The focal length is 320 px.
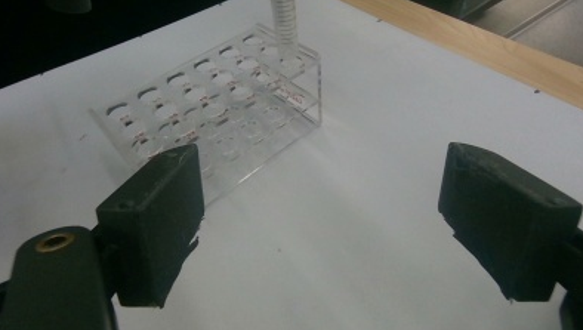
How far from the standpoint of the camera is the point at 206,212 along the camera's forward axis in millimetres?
249

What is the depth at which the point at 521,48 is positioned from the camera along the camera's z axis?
37.9 cm

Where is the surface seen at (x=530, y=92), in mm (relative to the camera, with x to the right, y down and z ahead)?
(228, -69, 299)

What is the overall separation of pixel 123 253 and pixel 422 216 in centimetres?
20.8

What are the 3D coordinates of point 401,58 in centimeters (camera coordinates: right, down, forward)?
(12.2, -11.8, 35.2)

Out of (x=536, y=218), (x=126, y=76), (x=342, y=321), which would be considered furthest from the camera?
(x=126, y=76)

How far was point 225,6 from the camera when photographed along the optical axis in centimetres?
46.7

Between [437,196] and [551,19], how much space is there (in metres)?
2.020

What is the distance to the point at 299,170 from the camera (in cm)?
26.7

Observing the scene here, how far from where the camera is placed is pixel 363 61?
0.355m

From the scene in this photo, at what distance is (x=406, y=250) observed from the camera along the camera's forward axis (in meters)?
0.216

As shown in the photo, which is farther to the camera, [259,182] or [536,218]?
[259,182]

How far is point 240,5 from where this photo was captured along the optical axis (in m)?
0.468

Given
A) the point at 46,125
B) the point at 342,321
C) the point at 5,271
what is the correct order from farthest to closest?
the point at 46,125
the point at 5,271
the point at 342,321

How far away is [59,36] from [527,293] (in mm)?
607

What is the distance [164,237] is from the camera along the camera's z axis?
0.075 m

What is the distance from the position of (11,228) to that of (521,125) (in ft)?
1.412

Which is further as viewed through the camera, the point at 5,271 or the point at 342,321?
the point at 5,271

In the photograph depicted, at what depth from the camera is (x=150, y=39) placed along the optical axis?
0.424 meters

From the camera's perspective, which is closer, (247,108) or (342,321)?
(342,321)

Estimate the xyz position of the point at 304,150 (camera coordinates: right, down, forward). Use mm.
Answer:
(11, -13, 281)

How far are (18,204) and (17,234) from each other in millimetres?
31
